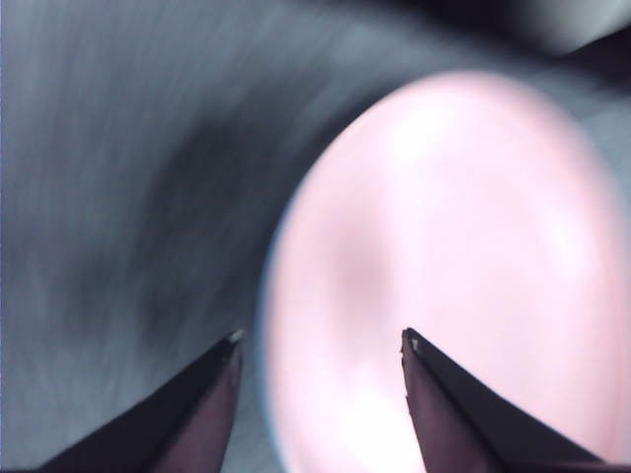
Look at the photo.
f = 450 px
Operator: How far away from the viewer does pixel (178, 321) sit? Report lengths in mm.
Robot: 161
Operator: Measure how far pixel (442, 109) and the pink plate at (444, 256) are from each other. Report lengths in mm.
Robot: 74
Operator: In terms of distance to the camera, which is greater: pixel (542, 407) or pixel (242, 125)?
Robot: pixel (542, 407)
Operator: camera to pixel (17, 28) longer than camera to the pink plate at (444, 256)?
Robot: no
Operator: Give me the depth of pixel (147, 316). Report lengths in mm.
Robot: 157
